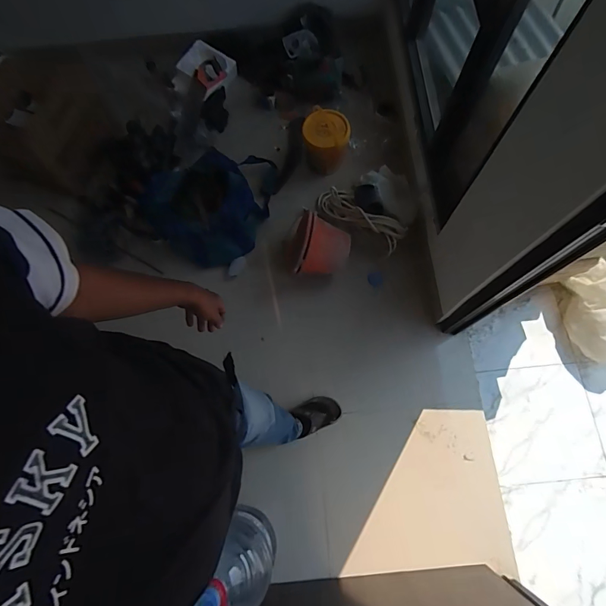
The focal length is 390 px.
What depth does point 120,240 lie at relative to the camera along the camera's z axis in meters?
1.566

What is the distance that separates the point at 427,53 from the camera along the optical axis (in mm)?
1554

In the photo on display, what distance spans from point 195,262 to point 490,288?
1.074m

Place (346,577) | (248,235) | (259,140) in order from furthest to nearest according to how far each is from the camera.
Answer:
(259,140) → (248,235) → (346,577)

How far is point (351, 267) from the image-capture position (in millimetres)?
1514

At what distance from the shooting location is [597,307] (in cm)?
136.7

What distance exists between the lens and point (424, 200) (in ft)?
4.983

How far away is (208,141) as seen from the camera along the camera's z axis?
1731mm

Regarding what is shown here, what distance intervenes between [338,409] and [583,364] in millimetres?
912

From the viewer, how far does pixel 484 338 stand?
1.499m

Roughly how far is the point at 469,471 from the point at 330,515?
0.495 meters

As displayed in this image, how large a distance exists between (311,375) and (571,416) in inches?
37.21

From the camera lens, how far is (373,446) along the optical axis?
139.5 cm

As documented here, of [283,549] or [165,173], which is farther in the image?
[165,173]

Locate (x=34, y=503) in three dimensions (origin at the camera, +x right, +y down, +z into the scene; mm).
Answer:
(-161, 120, 232)

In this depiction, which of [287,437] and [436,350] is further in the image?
[436,350]

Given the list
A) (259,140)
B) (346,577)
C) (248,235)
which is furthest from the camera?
(259,140)

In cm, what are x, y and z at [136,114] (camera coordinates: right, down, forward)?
(-71.0, -80.4, 165.5)

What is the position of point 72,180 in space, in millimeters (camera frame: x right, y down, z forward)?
(-932, -493, 1569)

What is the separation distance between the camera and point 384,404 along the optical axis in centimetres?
144.7

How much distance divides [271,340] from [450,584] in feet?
3.032

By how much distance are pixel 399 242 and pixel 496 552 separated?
42.62 inches
